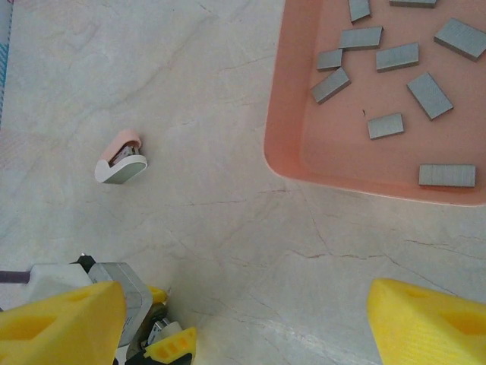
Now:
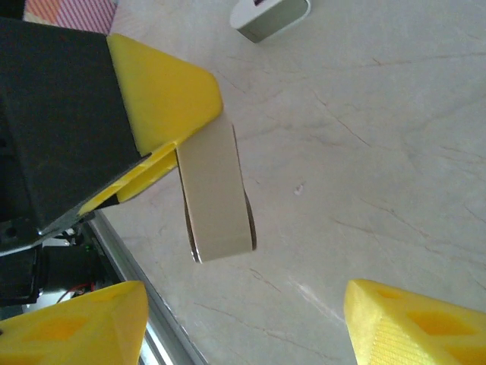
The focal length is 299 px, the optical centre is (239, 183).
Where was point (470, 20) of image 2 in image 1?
[226, 182]
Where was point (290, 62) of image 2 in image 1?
[145, 199]
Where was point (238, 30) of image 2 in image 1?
[103, 182]
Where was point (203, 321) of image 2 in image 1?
out of view
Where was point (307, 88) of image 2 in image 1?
[158, 219]
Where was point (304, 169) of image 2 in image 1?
[169, 277]
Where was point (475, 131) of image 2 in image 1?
[242, 247]
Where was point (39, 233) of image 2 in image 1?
moved
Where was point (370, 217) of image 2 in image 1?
[209, 305]
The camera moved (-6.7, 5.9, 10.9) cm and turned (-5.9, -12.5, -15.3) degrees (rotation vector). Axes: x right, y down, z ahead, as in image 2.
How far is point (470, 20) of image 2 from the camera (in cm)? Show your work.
Same point in image 1: (226, 182)
Lens distortion: small
Without the rotation = (226, 182) rotated by (5.9, 12.5, 15.3) degrees = (296, 156)
Shift in x = 296 - 470 = -174 px
Pixels from centre = 296 - 239 = 57 px
Depth = (focal length * move right - pixels from centre * move ahead) / shift = (299 * (-6.7) - 57 * 10.9) / (-174) = (-2003.3 - 621.3) / (-174) = -2624.6 / (-174) = 15.1 cm
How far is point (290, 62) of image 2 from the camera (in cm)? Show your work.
Same point in image 1: (145, 199)
Lens distortion: small
Without the rotation = (145, 199) rotated by (5.9, 12.5, 15.3) degrees = (215, 152)
Shift in y = 152 - 62 = 90 px
Pixels from centre = 152 - 183 = -31 px
Depth = (focal length * move down - pixels from centre * move ahead) / shift = (299 * 5.9 - (-31) * 10.9) / 90 = (1764.1 - (-337.9)) / 90 = 2102 / 90 = 23.4 cm
